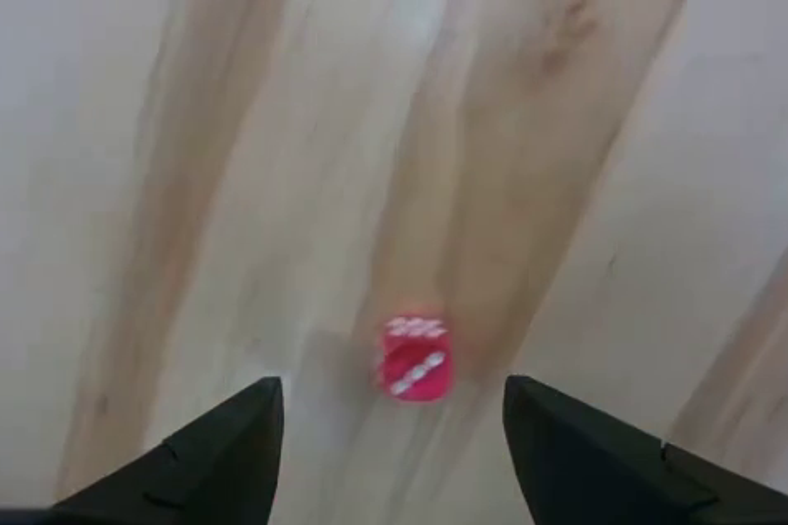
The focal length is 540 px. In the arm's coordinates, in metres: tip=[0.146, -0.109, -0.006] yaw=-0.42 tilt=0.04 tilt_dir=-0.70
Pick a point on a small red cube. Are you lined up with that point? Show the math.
Small red cube: at (418, 357)
Going straight down, the gripper lands at: (395, 387)
Offset right in the image ≈ 0.005 m
Offset up in the image ≈ 0.006 m
Image right, in the arm's axes = (cos(yaw), sin(yaw)) = (cos(-0.42), sin(-0.42)) = (0.913, -0.408)
Image up, in the arm's axes = (-sin(yaw), cos(yaw)) = (0.408, 0.913)
Move = offset right × image right + offset up × image up = 0.005 × (0.913, -0.408) + 0.006 × (0.408, 0.913) = (0.007, 0.003) m
Target = tip + move = (0.146, -0.109) + (0.007, 0.003) = (0.153, -0.106) m
Length of the move = √(0.007² + 0.003²) = 0.008 m
Lined up (within 0.02 m)? 0.008 < 0.02, so yes
